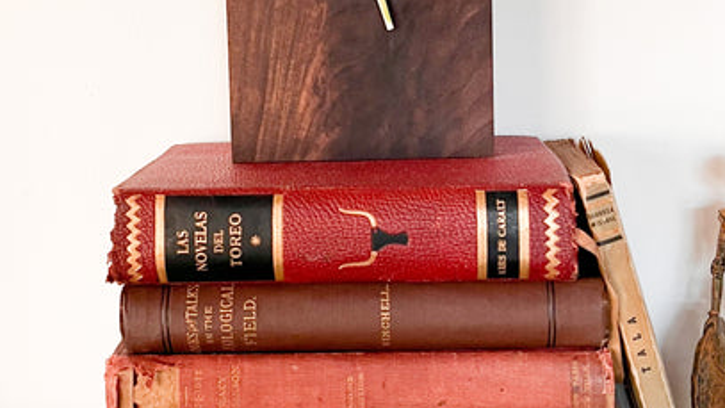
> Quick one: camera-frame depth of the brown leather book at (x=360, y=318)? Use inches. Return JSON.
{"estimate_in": 27.1}
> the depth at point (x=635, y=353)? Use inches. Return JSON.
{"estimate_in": 28.5}
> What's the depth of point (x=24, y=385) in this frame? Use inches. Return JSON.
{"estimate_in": 33.0}
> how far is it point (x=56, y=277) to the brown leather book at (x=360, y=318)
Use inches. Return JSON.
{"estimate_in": 8.2}
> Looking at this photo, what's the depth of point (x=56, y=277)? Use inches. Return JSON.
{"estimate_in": 32.7}
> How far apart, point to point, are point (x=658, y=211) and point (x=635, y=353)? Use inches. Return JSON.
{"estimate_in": 4.9}
